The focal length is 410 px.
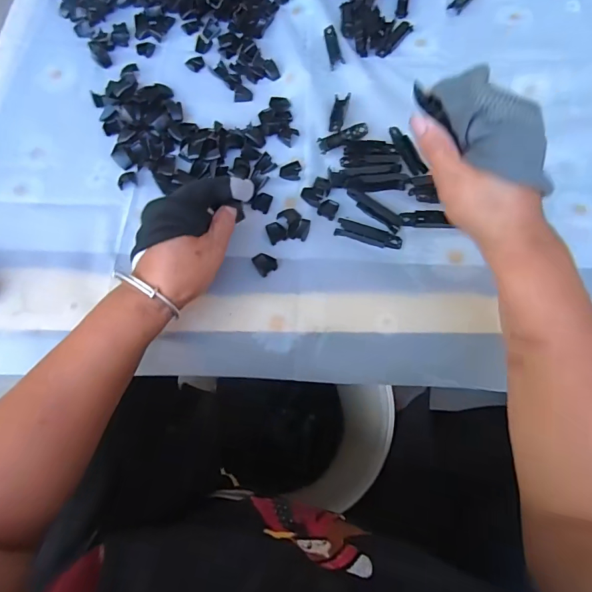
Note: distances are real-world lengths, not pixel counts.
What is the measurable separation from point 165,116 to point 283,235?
7.79 inches

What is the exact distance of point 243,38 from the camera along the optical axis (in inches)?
19.66

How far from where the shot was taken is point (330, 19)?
0.514 meters

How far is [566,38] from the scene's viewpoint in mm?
528

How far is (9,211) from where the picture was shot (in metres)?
0.400

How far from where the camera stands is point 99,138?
0.441 meters

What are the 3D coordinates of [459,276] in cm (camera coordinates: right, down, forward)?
(15.1, -2.0, 39.9)

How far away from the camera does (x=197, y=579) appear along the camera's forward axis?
0.700 feet

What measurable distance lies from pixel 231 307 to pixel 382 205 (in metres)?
0.186

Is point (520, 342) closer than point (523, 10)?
Yes

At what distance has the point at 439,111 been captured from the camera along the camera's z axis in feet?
0.933

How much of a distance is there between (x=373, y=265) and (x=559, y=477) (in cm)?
20.8

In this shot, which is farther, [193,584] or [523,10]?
[523,10]

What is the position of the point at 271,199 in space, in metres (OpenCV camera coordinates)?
(-0.026, -0.101, 0.425)

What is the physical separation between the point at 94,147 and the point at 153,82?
0.109m

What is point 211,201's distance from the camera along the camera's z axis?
0.343 m

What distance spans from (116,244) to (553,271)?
1.202 ft

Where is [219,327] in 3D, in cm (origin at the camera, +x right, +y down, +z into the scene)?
(-7.1, 2.8, 37.7)

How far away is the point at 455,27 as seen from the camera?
0.519m

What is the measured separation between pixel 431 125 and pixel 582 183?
0.816ft

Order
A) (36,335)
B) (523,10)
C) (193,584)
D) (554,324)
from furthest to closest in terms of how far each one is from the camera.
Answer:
(523,10) > (36,335) > (554,324) > (193,584)

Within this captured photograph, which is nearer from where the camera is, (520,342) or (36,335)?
(520,342)

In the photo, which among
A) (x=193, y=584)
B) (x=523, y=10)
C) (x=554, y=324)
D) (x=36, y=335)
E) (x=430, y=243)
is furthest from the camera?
(x=523, y=10)
